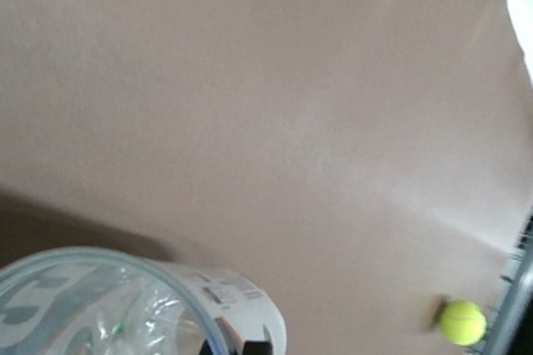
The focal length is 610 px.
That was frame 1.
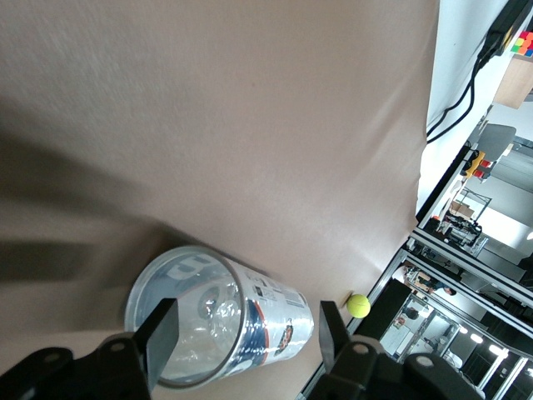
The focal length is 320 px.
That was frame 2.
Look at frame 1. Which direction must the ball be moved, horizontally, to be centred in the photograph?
left
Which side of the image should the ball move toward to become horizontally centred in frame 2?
left
